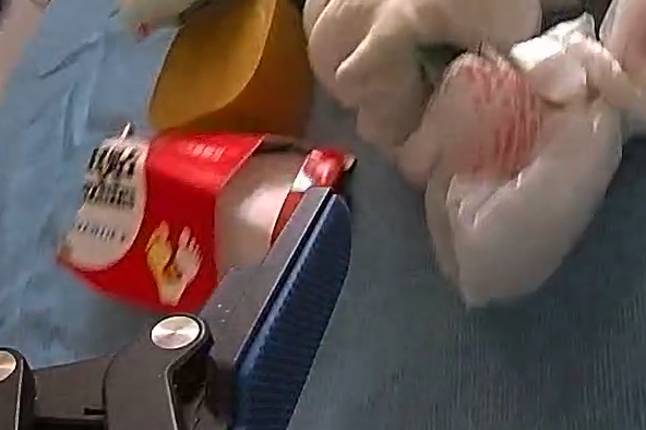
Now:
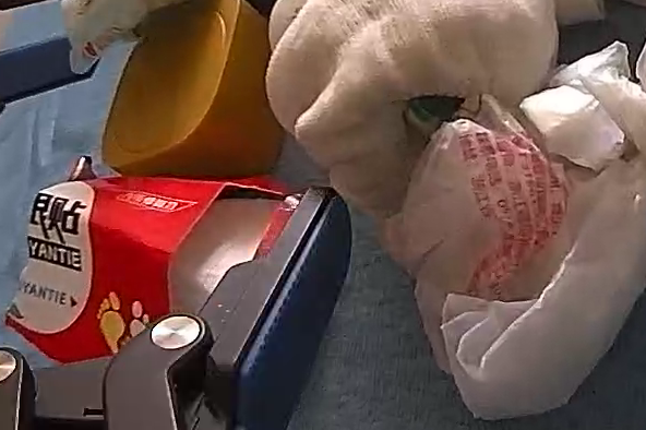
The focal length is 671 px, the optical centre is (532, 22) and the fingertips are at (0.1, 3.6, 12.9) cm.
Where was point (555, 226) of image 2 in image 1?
[532, 141]
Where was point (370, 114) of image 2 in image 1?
[397, 57]
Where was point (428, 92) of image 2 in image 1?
[441, 41]
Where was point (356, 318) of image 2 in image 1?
[370, 246]
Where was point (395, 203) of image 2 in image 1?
[410, 130]
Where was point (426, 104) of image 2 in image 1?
[437, 53]
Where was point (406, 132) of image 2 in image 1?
[421, 76]
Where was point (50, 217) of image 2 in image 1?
[107, 165]
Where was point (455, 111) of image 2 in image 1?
[461, 54]
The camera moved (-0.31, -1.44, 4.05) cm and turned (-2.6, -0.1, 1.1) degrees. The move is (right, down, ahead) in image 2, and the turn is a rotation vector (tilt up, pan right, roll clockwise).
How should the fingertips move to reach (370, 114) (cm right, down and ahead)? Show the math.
Same point in image 1: (397, 57)
Lens distortion: small
With the camera's turn undone = (397, 57) rotated by (2.6, 0.1, -1.1) degrees = (399, 29)
Disparity in y = 29 - 114 = -85 px
Pixels from centre = 29 - 22 = 7 px
Depth = (focal length * move down - pixels from centre * move ahead) / disparity = (671 * (-1.44) - 7 * 4.05) / (-85) = (-966.24 - 28.35) / (-85) = -994.59 / (-85) = 11.7 cm
Right of the camera = (x - centre x) * depth / focal length = (370 - 532) * 11.7 / 671 = -2.8 cm
Down from the camera = (y - centre y) * depth / focal length = (114 - 22) * 11.7 / 671 = 1.6 cm
Offset = (right, down, depth) - fingertips = (-2.8, 1.6, 11.7) - (0.1, 3.6, 12.9) = (-2.9, -2.0, -1.2) cm
Would closing now pinch that exact spot? no
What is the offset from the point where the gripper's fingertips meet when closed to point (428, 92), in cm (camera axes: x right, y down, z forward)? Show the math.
Same point in image 1: (441, 41)
Lens distortion: small
With the camera's turn undone = (441, 41) rotated by (2.6, 0.1, -1.1) degrees = (442, 12)
Disparity in y = 12 - 92 = -80 px
Pixels from centre = 12 - 22 = -10 px
Depth = (focal length * move down - pixels from centre * move ahead) / disparity = (671 * (-1.44) - (-10) * 4.05) / (-80) = (-966.24 - (-40.5)) / (-80) = -925.74 / (-80) = 11.6 cm
Right of the camera = (x - centre x) * depth / focal length = (428 - 532) * 11.6 / 671 = -1.8 cm
Down from the camera = (y - centre y) * depth / focal length = (92 - 22) * 11.6 / 671 = 1.2 cm
Offset = (right, down, depth) - fingertips = (-1.8, 1.2, 11.6) - (0.1, 3.6, 12.9) = (-1.9, -2.4, -1.3) cm
Would closing now pinch that exact spot? no
